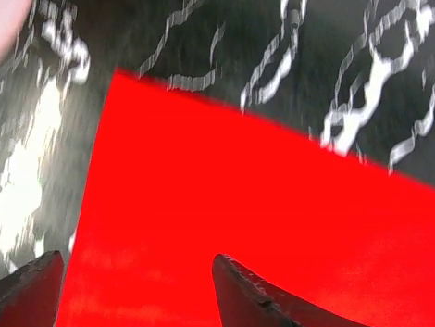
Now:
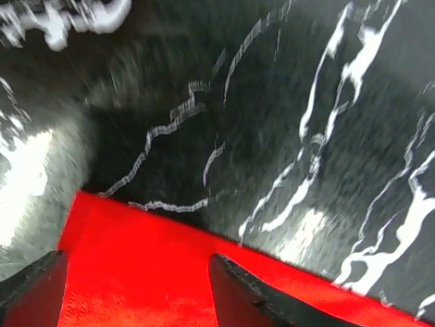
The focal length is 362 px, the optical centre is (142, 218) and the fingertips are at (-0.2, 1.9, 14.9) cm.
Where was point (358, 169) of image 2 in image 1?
[328, 38]
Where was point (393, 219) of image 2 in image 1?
[358, 78]
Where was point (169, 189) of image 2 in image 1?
[185, 66]
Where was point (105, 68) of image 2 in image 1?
out of view
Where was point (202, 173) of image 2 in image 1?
[209, 50]
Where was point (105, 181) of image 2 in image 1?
[136, 61]
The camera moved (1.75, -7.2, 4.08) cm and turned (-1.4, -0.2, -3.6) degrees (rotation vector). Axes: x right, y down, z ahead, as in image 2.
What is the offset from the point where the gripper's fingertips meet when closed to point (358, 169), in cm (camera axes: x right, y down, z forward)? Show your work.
In image 1: (328, 38)
Lens distortion: small
Corrected for the turn = (328, 38) rotated by (1.4, 0.2, 3.6) degrees = (343, 39)
Shift in y = 39 - 169 = -130 px
Pixels from centre = 39 - 218 = -179 px
Depth = (focal length * move down - pixels from centre * move ahead) / shift = (362 * (-7.2) - (-179) * 4.08) / (-130) = (-2606.4 - (-730.32)) / (-130) = -1876.08 / (-130) = 14.4 cm
Right of the camera: about 8.7 cm
Down from the camera: about -2.0 cm
From the fingertips = (right, down, depth) - fingertips = (8.7, -2.0, 14.4) - (-0.2, 1.9, 14.9) = (8.9, -3.9, -0.5) cm
Would the fingertips close on that exact spot? no
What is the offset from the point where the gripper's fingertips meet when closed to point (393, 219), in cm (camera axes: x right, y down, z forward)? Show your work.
In image 1: (358, 78)
Lens distortion: small
Corrected for the turn = (358, 78) rotated by (1.4, 0.2, 3.6) degrees = (371, 82)
Shift in y = 82 - 219 = -137 px
Pixels from centre = 82 - 218 = -136 px
Depth = (focal length * move down - pixels from centre * move ahead) / shift = (362 * (-7.2) - (-136) * 4.08) / (-137) = (-2606.4 - (-554.88)) / (-137) = -2051.52 / (-137) = 15.0 cm
Right of the camera: about 10.6 cm
Down from the camera: about 0.0 cm
From the fingertips = (right, down, depth) - fingertips = (10.6, 0.0, 15.0) - (-0.2, 1.9, 14.9) = (10.8, -1.9, 0.1) cm
Would the fingertips close on that exact spot? no
